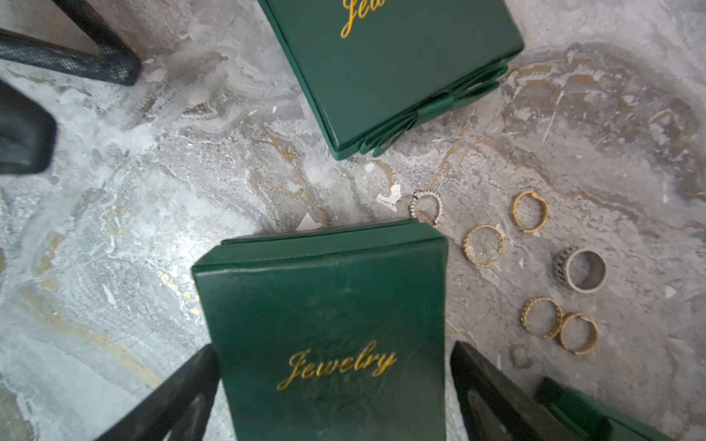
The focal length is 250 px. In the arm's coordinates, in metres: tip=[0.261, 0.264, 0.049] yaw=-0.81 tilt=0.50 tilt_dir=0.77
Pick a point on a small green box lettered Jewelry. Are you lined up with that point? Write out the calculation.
Small green box lettered Jewelry: at (324, 305)
Spot straight below the gripper: (340, 358)
Error right in the picture ≈ -0.005 m
Error up in the picture ≈ 0.023 m
Picture right, in the arm's axes = (cos(yaw), sin(yaw)) = (cos(-0.81), sin(-0.81)) = (0.689, -0.724)
Picture up, in the arm's axes = (-sin(yaw), cos(yaw)) = (0.724, 0.689)
Move = error right × picture right + error up × picture up = -0.005 × (0.689, -0.724) + 0.023 × (0.724, 0.689) = (0.013, 0.019) m
Target = tip + move = (0.261, 0.264) + (0.013, 0.019) = (0.274, 0.283) m
Length of the move = √(0.013² + 0.019²) = 0.023 m
Lined up (within 0.02 m)? 0.023 ≥ 0.02, so no
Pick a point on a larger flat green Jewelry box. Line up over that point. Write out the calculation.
Larger flat green Jewelry box: at (390, 68)
Spot straight below the gripper: (340, 358)
Error right in the picture ≈ 0.020 m
Error up in the picture ≈ 0.105 m
Picture right, in the arm's axes = (cos(yaw), sin(yaw)) = (cos(-0.81), sin(-0.81)) = (0.689, -0.724)
Picture up, in the arm's axes = (-sin(yaw), cos(yaw)) = (0.724, 0.689)
Move = error right × picture right + error up × picture up = 0.020 × (0.689, -0.724) + 0.105 × (0.724, 0.689) = (0.090, 0.058) m
Target = tip + move = (0.261, 0.264) + (0.090, 0.058) = (0.351, 0.322) m
Length of the move = √(0.090² + 0.058²) = 0.107 m
Already lined up (within 0.02 m)? 0.107 ≥ 0.02, so no
